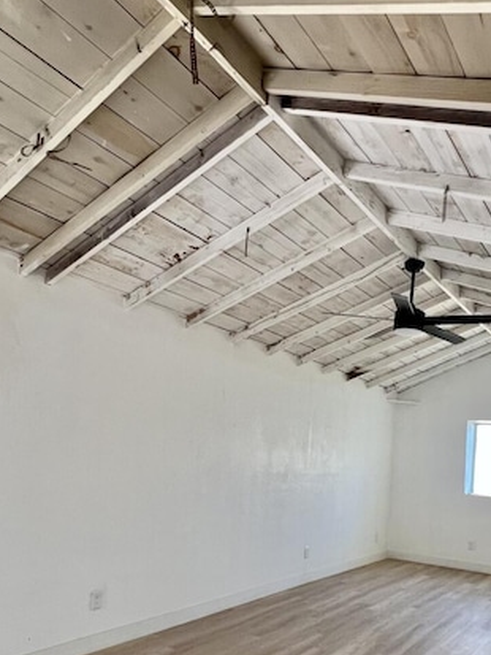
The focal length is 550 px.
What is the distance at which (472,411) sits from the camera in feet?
23.7

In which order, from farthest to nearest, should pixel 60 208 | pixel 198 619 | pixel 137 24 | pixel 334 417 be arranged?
1. pixel 334 417
2. pixel 198 619
3. pixel 60 208
4. pixel 137 24

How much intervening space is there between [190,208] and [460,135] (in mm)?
1471

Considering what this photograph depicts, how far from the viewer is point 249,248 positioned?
374 centimetres

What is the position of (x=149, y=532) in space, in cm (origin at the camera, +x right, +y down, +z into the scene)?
(-72, 157, 409)

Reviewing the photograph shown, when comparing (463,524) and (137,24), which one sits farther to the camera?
(463,524)

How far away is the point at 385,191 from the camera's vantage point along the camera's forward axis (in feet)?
10.9

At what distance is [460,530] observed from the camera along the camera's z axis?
272 inches

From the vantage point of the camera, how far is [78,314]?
389 cm

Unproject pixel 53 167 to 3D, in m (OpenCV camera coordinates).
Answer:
(-0.87, -0.69, 2.90)

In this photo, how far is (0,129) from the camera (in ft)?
8.69

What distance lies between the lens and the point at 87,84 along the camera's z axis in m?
2.44

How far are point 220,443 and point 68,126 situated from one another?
2.97 m

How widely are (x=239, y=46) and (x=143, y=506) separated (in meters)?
3.03

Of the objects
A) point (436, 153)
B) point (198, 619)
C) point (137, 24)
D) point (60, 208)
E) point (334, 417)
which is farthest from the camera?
point (334, 417)

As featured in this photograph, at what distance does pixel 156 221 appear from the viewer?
11.0 feet

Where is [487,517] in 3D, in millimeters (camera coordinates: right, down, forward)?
(3240, 2547, 6758)

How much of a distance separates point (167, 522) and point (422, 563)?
14.6 feet

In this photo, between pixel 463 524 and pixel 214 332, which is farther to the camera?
pixel 463 524

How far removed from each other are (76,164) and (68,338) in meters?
1.29

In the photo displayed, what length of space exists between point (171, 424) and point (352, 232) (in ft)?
6.57

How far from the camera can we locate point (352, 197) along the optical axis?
3140 mm

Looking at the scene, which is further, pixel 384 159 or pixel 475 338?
pixel 475 338
